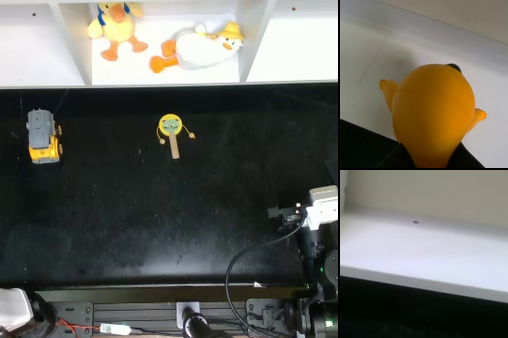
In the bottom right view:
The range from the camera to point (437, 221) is 46.6 cm.
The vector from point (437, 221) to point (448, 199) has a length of 3.4 cm.
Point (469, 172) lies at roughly 44.8 cm from the camera.
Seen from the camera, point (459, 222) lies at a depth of 47.6 cm.
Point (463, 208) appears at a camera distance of 47.1 cm.
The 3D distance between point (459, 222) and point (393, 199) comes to 10.4 cm.
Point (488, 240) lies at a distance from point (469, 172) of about 9.8 cm.
